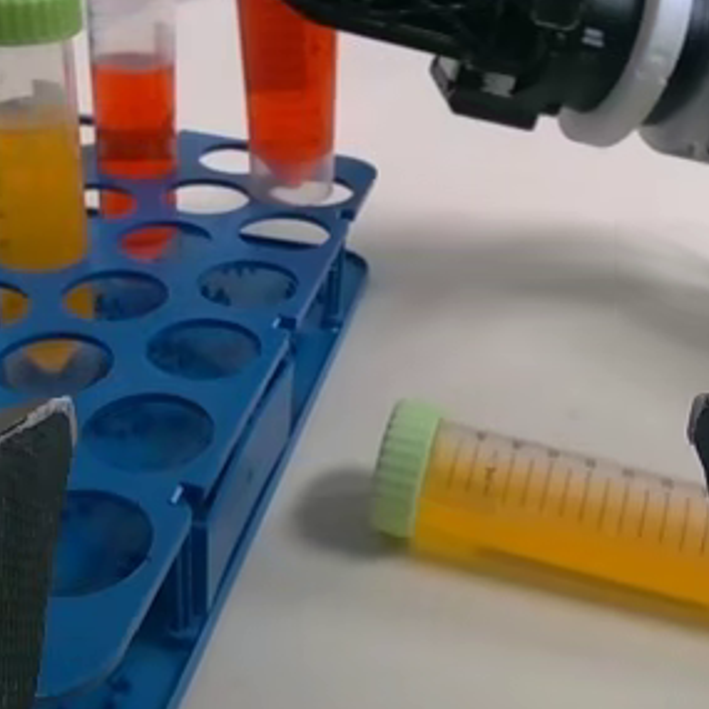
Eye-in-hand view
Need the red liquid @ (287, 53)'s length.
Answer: 5.8 centimeters
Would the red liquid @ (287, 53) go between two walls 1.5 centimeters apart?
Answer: no
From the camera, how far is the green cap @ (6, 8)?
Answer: 24.0 centimeters
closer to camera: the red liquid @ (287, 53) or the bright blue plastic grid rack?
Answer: the bright blue plastic grid rack
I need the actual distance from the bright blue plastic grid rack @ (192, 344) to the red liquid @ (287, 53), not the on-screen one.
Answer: 10.2 centimeters
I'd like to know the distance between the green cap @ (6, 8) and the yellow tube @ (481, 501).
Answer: 16.9 centimeters
